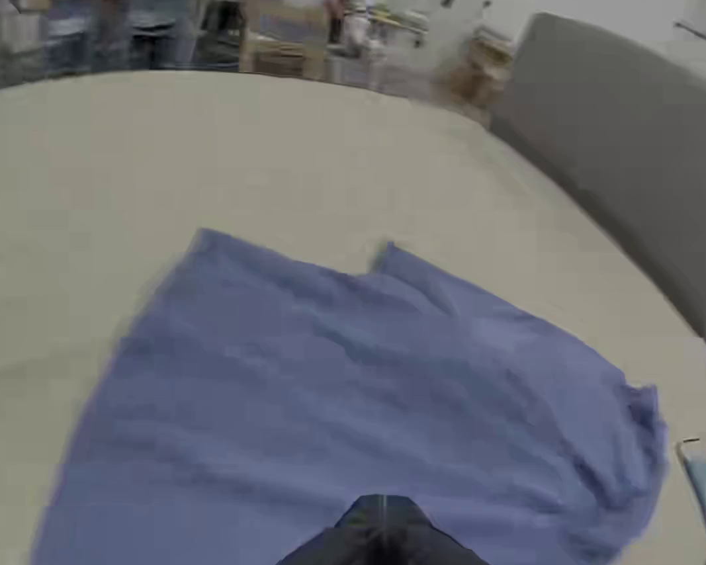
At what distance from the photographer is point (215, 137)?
2.277 ft

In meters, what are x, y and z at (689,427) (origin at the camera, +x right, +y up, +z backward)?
(0.503, -0.199, -0.378)

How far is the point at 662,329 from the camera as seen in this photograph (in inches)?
22.21

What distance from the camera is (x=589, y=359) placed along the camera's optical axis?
0.419 metres

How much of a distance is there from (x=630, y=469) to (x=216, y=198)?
635 mm

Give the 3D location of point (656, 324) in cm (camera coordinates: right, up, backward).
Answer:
(59.0, -6.1, -57.3)

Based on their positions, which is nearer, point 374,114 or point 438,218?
point 438,218

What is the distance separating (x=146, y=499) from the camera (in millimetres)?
207

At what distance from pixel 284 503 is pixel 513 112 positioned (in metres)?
1.485

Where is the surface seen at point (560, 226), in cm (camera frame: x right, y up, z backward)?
(46.8, 14.1, -77.2)

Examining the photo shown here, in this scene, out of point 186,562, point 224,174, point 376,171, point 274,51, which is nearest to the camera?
point 186,562

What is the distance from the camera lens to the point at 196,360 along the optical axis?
311mm

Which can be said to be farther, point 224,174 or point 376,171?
point 376,171

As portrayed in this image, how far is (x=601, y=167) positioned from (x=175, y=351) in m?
1.116

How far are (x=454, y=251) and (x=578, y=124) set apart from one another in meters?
0.825

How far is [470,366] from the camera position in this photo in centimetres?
37.1

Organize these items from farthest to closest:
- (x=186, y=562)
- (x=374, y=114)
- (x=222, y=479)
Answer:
(x=374, y=114) → (x=222, y=479) → (x=186, y=562)

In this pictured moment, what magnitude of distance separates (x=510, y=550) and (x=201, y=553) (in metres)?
0.236

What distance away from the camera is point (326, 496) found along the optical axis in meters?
0.239

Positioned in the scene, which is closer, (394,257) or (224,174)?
(394,257)

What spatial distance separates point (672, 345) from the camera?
53.6 centimetres

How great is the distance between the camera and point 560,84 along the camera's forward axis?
1041 mm

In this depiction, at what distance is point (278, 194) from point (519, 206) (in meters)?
0.529
